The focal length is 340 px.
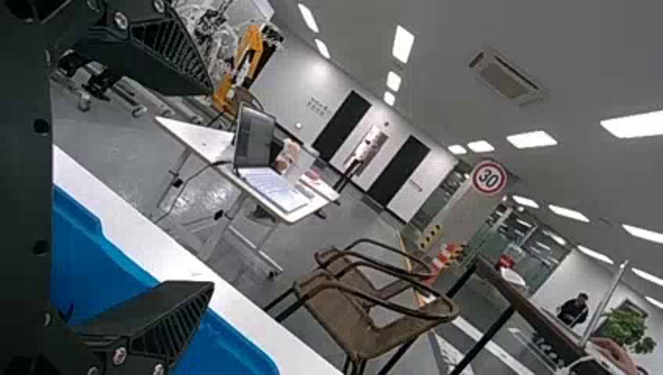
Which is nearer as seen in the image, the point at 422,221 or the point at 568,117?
the point at 568,117

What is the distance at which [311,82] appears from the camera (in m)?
8.250

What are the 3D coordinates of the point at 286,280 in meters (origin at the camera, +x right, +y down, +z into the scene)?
(-0.353, 0.670, 2.400)

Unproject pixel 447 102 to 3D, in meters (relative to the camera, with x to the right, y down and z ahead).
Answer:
(1.971, -1.486, 6.012)

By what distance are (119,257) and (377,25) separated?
5461 mm

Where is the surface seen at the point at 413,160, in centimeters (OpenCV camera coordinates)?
(198.3, -66.7, 879.1)

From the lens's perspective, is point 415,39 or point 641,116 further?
point 415,39

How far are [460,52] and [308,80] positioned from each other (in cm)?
472.2

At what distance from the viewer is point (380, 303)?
3.844 feet

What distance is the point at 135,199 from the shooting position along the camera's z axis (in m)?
2.054

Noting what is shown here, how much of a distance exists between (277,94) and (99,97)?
17.815 feet

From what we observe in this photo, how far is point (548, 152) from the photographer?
4997 mm

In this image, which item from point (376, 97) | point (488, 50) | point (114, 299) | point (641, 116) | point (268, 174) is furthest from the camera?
point (376, 97)

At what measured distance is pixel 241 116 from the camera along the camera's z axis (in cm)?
115.9

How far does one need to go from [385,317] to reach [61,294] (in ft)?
10.227

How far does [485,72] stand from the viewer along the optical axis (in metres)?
4.048

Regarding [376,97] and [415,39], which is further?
[376,97]

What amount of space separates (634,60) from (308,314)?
2968 millimetres

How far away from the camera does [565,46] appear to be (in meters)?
2.835

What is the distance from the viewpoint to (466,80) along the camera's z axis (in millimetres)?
4740

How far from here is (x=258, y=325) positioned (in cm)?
44.1

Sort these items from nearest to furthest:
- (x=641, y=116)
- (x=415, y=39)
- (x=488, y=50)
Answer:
(x=641, y=116) → (x=488, y=50) → (x=415, y=39)

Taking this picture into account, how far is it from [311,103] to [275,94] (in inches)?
35.21
